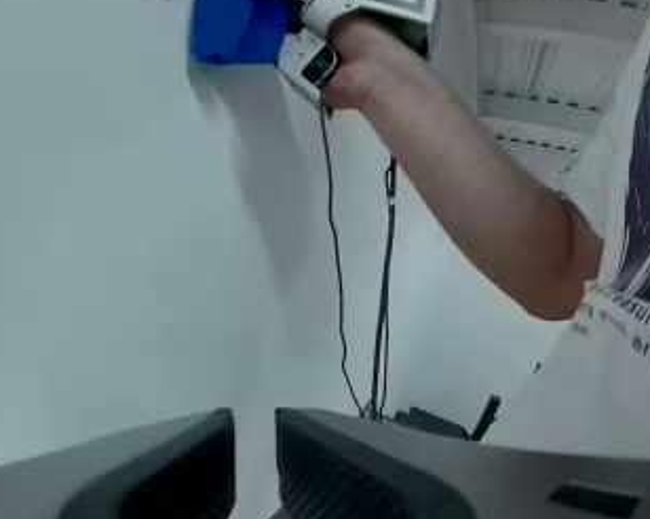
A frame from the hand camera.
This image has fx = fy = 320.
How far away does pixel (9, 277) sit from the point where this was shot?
Around 0.161 m.
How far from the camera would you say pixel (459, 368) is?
Around 3.035 m.
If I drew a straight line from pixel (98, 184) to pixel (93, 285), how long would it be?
Around 0.089 m.
